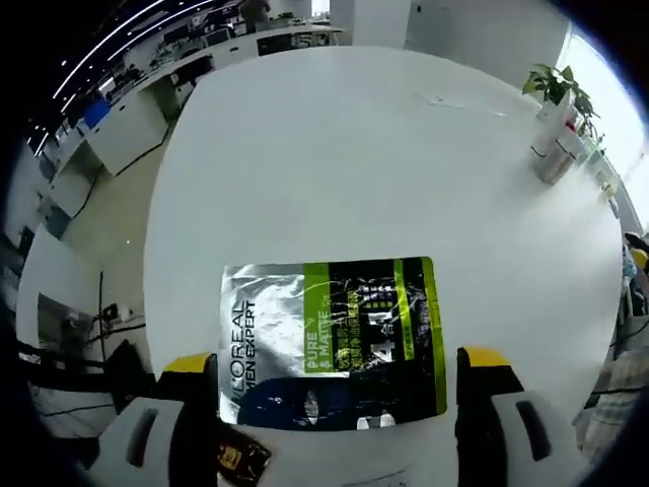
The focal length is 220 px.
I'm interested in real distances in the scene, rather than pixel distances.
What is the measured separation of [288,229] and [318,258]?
1.41 inches

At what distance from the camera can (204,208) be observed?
0.181m

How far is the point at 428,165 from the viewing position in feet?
0.678

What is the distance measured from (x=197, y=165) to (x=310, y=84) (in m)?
0.258

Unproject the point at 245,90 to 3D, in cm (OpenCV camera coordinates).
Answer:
(-17.6, -33.2, 30.4)

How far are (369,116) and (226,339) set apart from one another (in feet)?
1.001

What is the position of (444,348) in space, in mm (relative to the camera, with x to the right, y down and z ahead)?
(81, 67, 132)

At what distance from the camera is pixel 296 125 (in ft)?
0.770

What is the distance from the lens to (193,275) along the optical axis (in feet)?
0.503

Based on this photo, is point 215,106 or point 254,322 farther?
point 215,106

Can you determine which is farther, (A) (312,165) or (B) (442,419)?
(A) (312,165)

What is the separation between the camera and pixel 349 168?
20.0cm

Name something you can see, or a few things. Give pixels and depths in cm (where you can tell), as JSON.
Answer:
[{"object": "potted plant", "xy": [556, 86]}, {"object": "small dark packet", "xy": [240, 457]}, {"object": "white table", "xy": [385, 183], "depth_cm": 19.3}]

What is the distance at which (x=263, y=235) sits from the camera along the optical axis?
16.8 centimetres

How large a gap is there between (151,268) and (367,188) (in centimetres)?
22.7

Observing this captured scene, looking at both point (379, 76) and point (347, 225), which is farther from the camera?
point (379, 76)

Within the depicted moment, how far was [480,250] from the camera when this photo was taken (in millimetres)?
165

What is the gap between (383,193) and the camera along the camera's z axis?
18.7 centimetres
